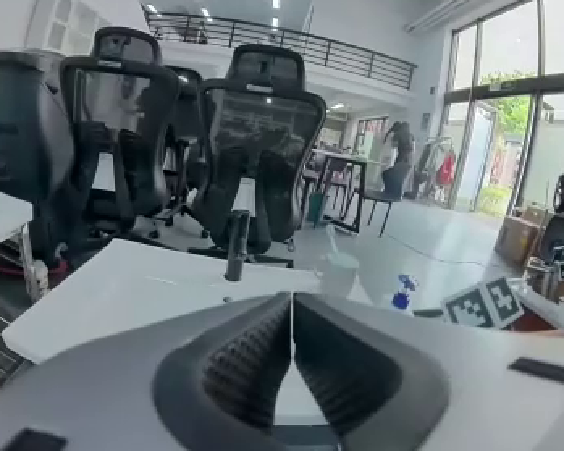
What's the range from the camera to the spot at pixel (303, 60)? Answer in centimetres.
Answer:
77.3 centimetres.
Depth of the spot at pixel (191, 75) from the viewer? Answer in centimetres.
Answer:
117.8 centimetres.
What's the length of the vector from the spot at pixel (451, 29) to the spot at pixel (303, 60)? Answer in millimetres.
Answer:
6027 millimetres.
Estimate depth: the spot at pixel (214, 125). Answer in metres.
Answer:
0.903 metres.
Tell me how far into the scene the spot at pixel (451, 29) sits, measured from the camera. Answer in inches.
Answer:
144.3 inches.
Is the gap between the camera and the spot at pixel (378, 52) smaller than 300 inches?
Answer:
Yes.
